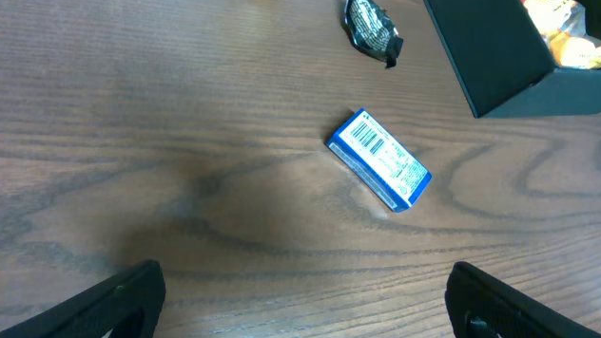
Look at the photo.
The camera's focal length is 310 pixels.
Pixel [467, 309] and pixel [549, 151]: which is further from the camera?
pixel [549, 151]
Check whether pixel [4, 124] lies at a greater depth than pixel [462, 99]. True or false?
false
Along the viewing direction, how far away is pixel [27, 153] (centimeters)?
17.8 centimeters
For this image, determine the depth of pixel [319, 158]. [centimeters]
23.5 centimeters
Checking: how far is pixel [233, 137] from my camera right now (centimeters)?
22.0 centimeters
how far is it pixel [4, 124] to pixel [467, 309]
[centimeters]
24.7 centimeters
